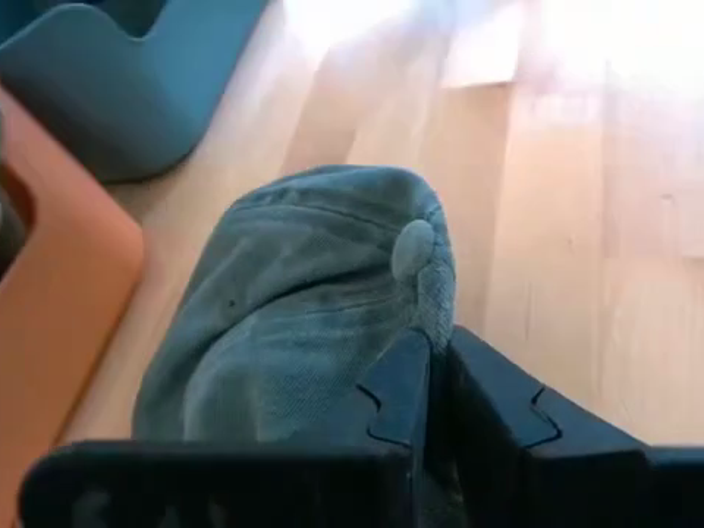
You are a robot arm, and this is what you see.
Estimate depth: point (622, 389). Use centimeters.
Answer:
approximately 16.7 cm
Let me know how far beyond point (625, 360) point (408, 99) sits along the viewing direction. Use centimeters.
Answer:
approximately 11.6 cm
How far away does point (273, 214) sit from the point where this was shot (centimeters)?
Answer:
approximately 16.2 cm
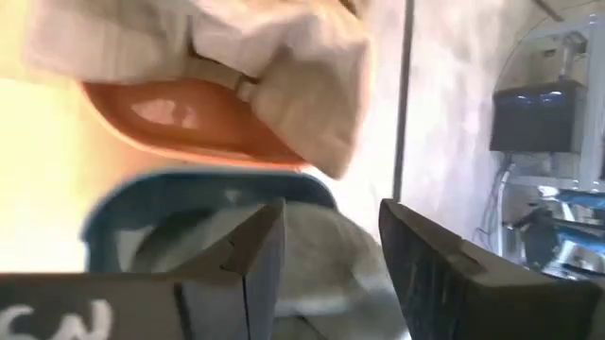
Estimate depth: point (319, 102). Use centimeters.
Answer:
approximately 21.0 cm
Let me know how far beyond point (108, 118) point (500, 137) sits along the viewing direction. Use centimeters.
Answer:
approximately 219.1 cm
How far away does point (407, 33) sit from the point where this was shot (centimeters)?
Answer:
approximately 180.4 cm
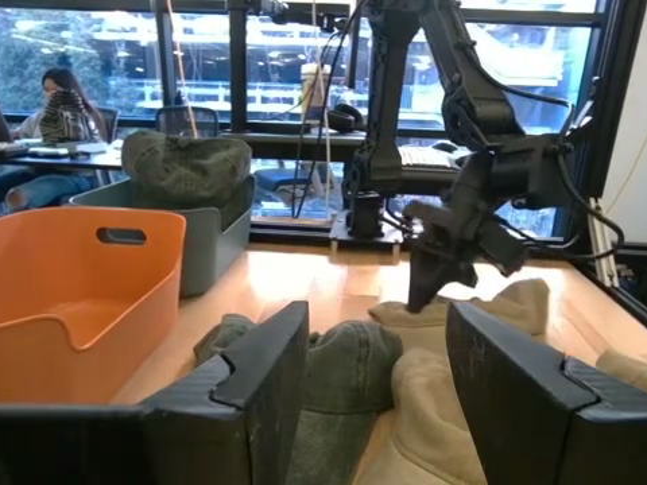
Estimate depth: point (520, 163). Use centimeters.
Answer:
approximately 44.4 cm
Let me know how far beyond point (551, 310) point (240, 228) sits along the viewing direction. Use centimeters.
Answer:
approximately 13.8 cm
How far away does point (231, 384) sit from the point where this was shot (centimeters)?
Answer:
approximately 6.5 cm
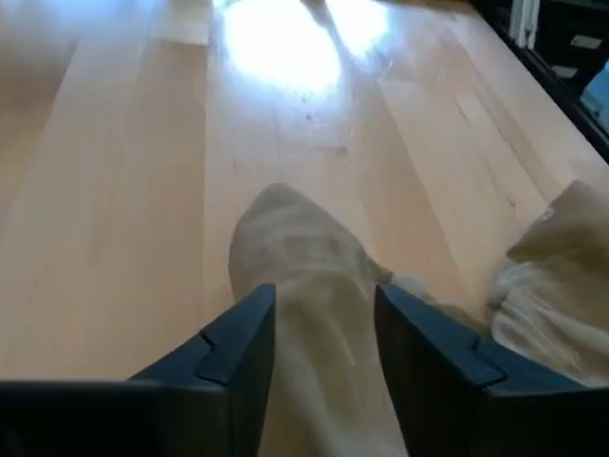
Estimate depth: point (423, 359). Use centimeters.
Answer:
approximately 7.6 cm
Let me know how far beyond point (10, 246) point (48, 37) sits along the viewing direction. Use centimeters.
Answer:
approximately 10.9 cm
How far away does point (78, 42) sit from the point where this was shot (centimeters)?
Answer:
approximately 29.7 cm
